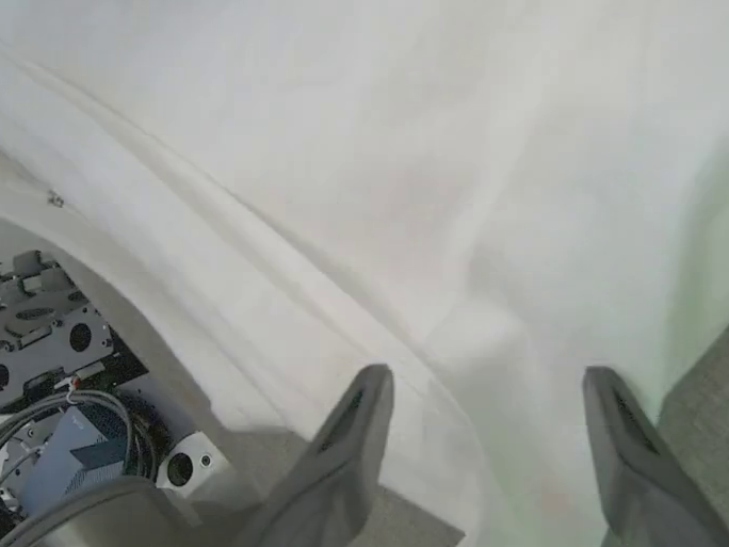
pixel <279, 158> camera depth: 6.3 inches
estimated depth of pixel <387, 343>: 5.5 inches
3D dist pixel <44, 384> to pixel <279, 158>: 19.1 inches
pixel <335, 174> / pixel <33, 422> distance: 20.9 inches
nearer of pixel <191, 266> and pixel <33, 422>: Pixel <191, 266>
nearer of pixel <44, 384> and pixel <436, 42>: Pixel <436, 42>
